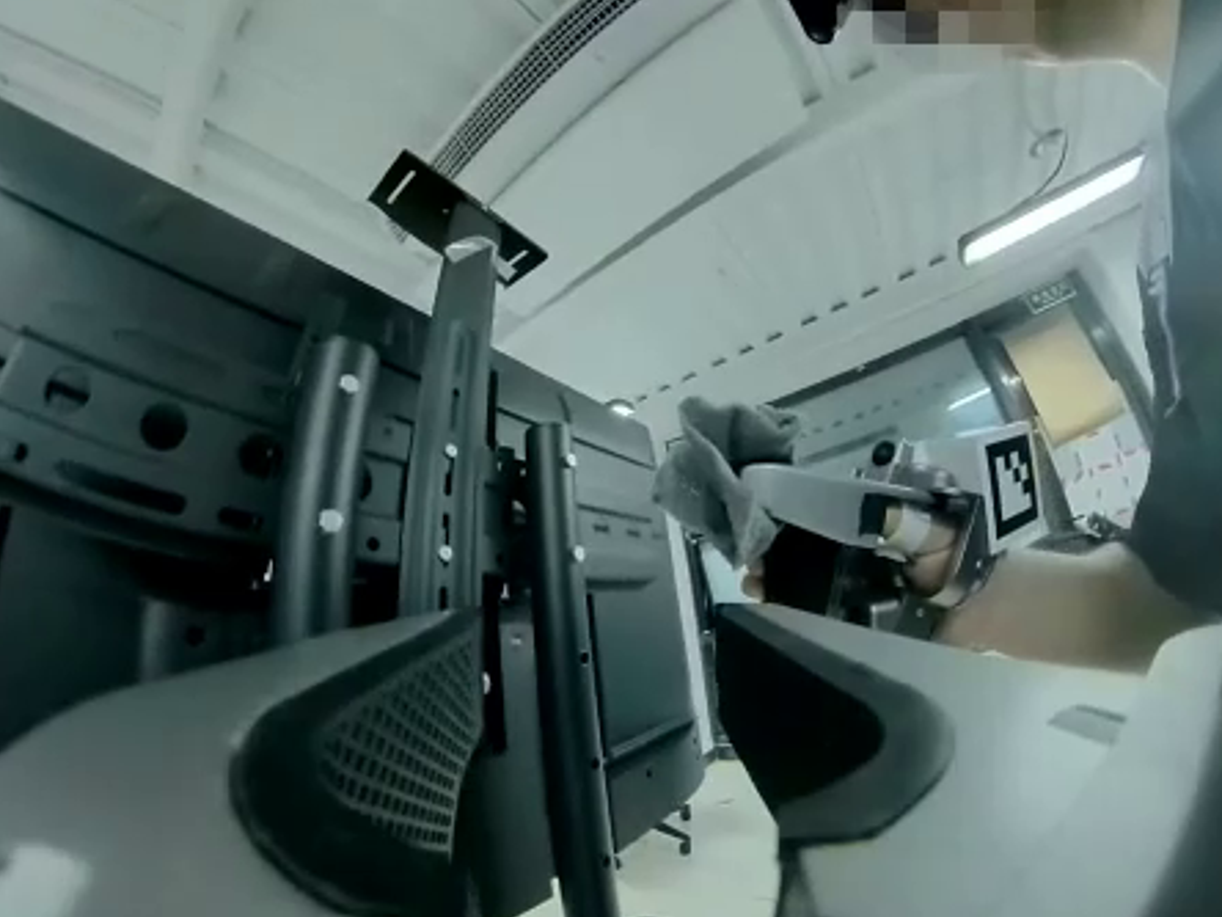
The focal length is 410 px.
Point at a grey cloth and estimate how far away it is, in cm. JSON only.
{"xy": [697, 486], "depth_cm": 18.3}
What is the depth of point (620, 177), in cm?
132.5
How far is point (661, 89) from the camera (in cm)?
105.7
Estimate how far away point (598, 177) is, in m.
1.32
